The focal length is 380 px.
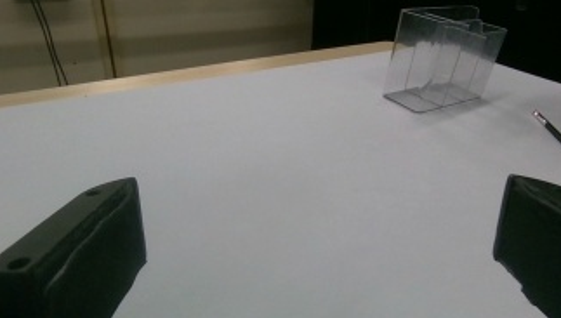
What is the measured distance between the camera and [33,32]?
48.85 inches

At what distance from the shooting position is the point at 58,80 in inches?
53.24

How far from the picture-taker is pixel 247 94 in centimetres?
42.9

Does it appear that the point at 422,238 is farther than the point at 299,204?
No

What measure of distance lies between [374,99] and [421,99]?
54 millimetres

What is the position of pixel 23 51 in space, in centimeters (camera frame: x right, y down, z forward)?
(-84.7, -35.5, 124.5)

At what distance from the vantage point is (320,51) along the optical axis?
673 millimetres

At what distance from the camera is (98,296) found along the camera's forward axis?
2.77 inches

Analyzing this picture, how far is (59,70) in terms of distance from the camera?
52.81 inches

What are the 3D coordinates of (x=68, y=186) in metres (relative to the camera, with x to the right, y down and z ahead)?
(-0.153, 0.020, 0.271)

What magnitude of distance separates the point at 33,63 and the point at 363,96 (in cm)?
127.1

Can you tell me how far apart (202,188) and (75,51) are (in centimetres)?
133.2

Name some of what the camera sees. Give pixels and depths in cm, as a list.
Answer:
- organizer (445, 56): 39.6 cm

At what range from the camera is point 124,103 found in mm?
387

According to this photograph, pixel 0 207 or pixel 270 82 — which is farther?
pixel 270 82

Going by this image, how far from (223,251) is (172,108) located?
8.01 inches

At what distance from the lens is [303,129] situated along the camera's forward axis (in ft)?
1.218

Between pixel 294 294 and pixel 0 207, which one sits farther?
pixel 0 207
